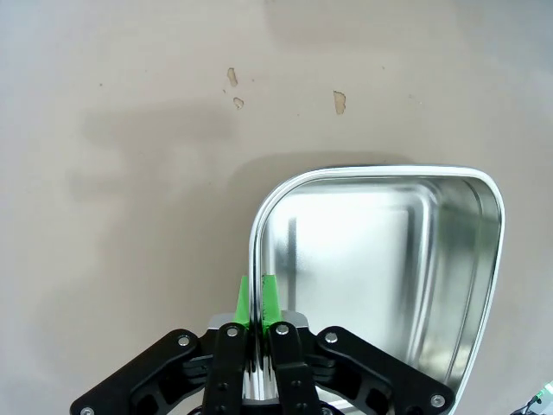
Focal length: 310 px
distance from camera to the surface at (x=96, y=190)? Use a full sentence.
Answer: From the lens, the surface at (x=96, y=190) is about 15.1 centimetres away.
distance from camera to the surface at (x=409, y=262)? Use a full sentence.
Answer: From the lens, the surface at (x=409, y=262) is about 18.3 centimetres away.
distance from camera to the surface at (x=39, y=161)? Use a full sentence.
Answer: From the lens, the surface at (x=39, y=161) is about 14.3 centimetres away.
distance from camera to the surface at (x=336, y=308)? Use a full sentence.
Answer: From the lens, the surface at (x=336, y=308) is about 18.3 centimetres away.
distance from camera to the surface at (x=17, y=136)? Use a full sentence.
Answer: From the lens, the surface at (x=17, y=136) is about 13.7 centimetres away.
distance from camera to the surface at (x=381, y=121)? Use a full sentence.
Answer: From the lens, the surface at (x=381, y=121) is about 16.3 centimetres away.
